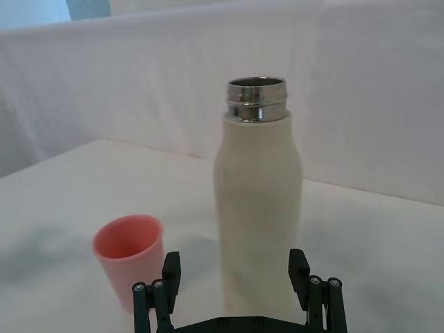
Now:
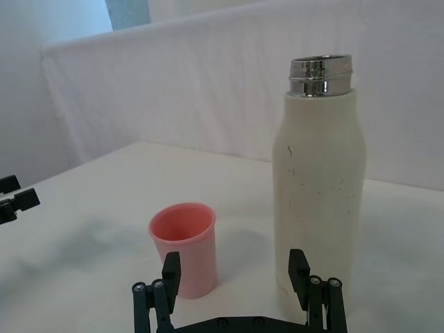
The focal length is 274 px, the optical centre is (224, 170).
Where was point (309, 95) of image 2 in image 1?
[246, 120]
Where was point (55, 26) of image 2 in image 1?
[2, 9]
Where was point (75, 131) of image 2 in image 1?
[29, 126]
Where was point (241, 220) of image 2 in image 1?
[196, 228]
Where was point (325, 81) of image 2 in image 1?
[260, 108]
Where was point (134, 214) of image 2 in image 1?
[86, 221]
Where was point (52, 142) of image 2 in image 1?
[1, 138]
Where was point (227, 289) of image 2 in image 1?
[176, 303]
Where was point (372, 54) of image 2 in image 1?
[325, 65]
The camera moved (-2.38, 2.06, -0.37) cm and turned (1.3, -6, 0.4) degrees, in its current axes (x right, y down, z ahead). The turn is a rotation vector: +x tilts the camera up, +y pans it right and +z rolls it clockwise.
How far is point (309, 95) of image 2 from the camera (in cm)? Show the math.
Same point in image 1: (246, 120)
Lens distortion: small
Corrected for the turn = (246, 120) rotated by (-1.3, 6, -0.4) degrees = (275, 125)
Disparity in x = 275 - 309 = -34 px
Pixels from centre = 275 - 224 = 51 px
Depth = (focal length * move right - pixels from centre * move ahead) / disparity = (274 * (-2.38) - 51 * (-0.37)) / (-34) = (-652.12 - (-18.87)) / (-34) = -633.25 / (-34) = 18.6 cm
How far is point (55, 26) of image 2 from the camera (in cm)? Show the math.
Same point in image 1: (2, 9)
Lens distortion: small
Corrected for the turn = (2, 9) rotated by (-1.3, 6, -0.4) degrees = (47, 30)
Disparity in x = 47 - 55 = -8 px, too small to triangulate
Depth: about 97.2 cm
